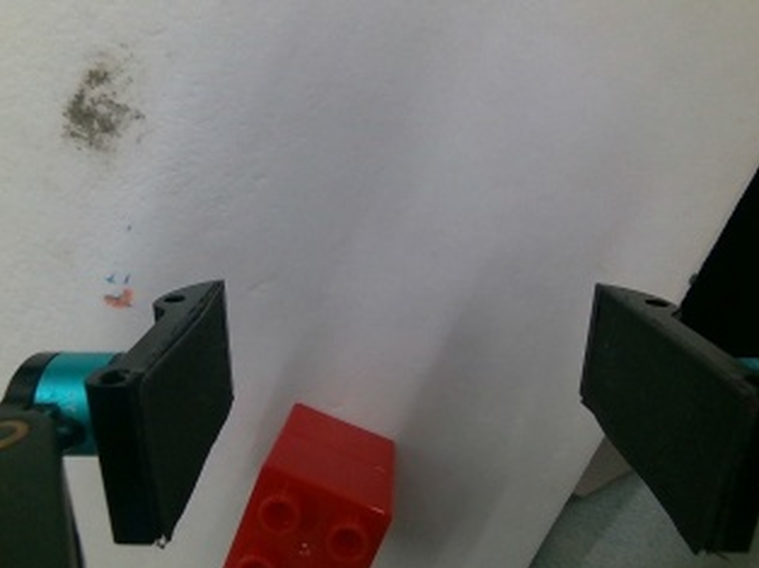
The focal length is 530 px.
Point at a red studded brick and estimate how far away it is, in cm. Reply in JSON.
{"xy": [313, 496], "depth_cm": 11.0}
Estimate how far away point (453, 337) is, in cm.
13.6
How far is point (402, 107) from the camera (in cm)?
12.9
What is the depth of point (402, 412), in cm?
14.1
